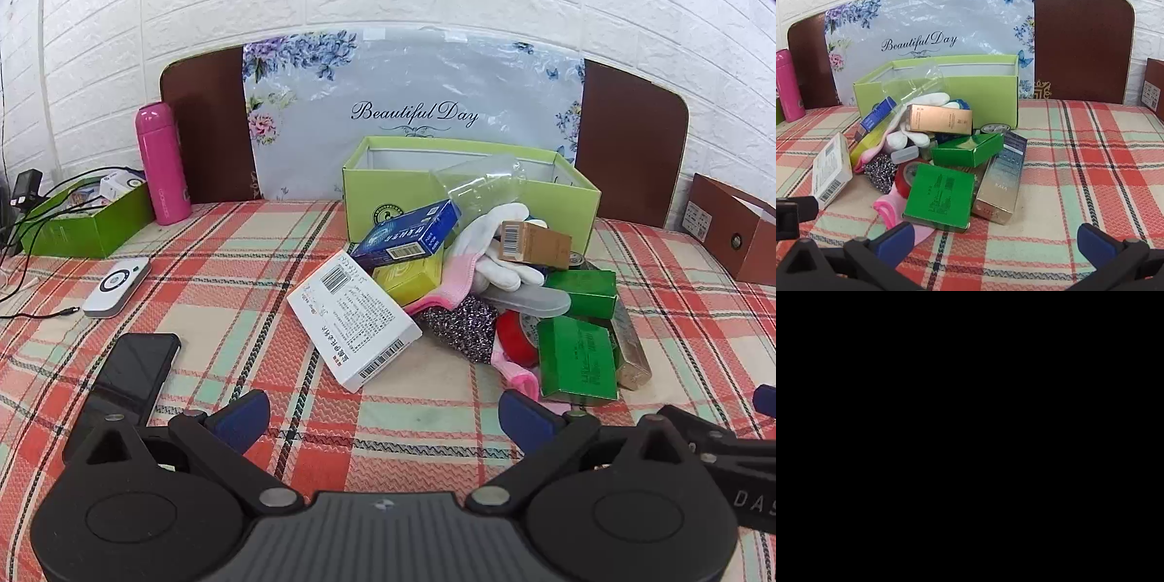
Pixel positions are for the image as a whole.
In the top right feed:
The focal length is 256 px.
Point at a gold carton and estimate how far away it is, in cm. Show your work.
Location: (1001, 180)
Endpoints: (985, 171), (1019, 182)
Apparent size = √((1019 − 985)² + (182 − 171)²) = 36 px
Actual size ≈ 3.9 cm
Depth = focal length × actual size ÷ apparent size = 256 × 3.9 ÷ 36 = 27.7 cm
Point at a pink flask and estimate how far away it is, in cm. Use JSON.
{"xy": [787, 87], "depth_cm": 47.1}
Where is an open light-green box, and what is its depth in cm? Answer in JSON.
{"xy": [939, 91], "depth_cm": 33.9}
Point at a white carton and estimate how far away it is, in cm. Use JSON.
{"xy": [832, 173], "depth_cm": 26.3}
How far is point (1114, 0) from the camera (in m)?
0.392
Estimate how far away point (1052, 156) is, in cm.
35.0
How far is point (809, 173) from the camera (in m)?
0.321
